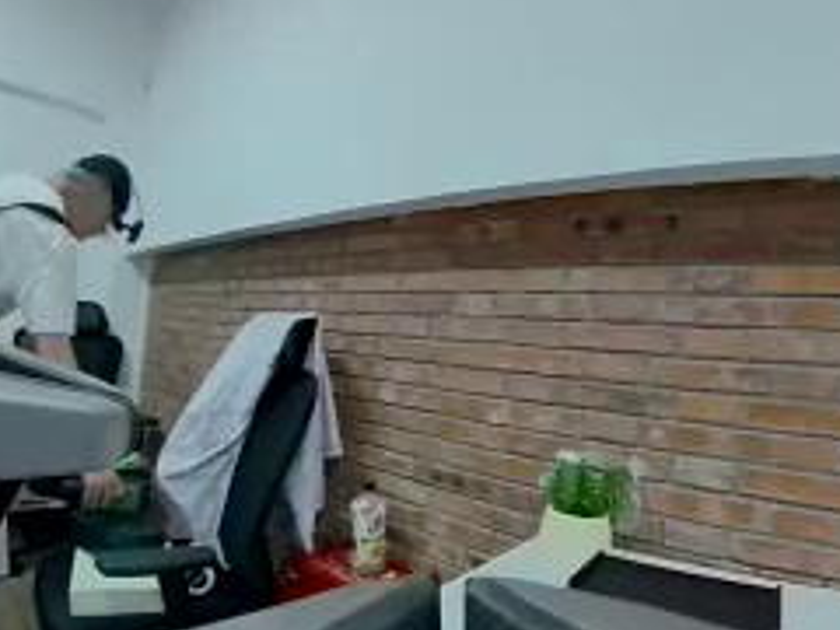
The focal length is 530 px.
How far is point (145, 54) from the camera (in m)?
2.56
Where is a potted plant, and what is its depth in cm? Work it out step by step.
Position in the image: (586, 491)
Edge pixels: (545, 498), (636, 507)
Size in pixels = sqrt((636 - 545)**2 + (507 - 498)**2) = 91 px
True size ~ 16.4 cm
Distance = focal length * true size / size in pixels = 530 * 16.4 / 91 = 95.5 cm
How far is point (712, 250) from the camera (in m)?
0.94
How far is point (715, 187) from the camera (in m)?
0.94
